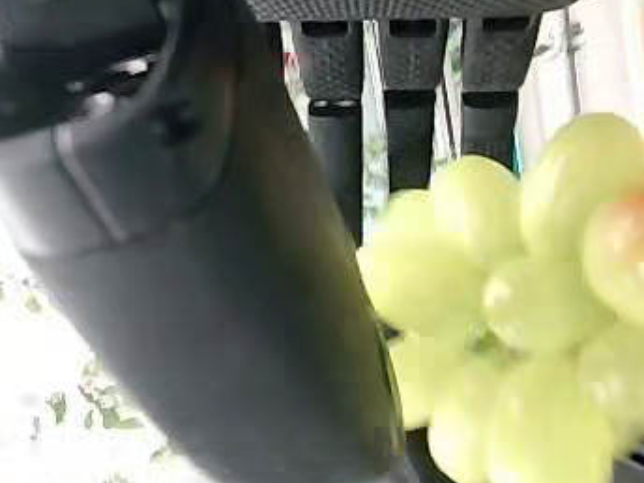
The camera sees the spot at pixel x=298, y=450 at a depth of 9cm.
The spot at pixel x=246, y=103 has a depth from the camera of 6cm.
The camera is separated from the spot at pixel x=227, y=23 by 6cm.
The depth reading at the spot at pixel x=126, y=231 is 6cm.
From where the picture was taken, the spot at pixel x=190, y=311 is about 7cm away.
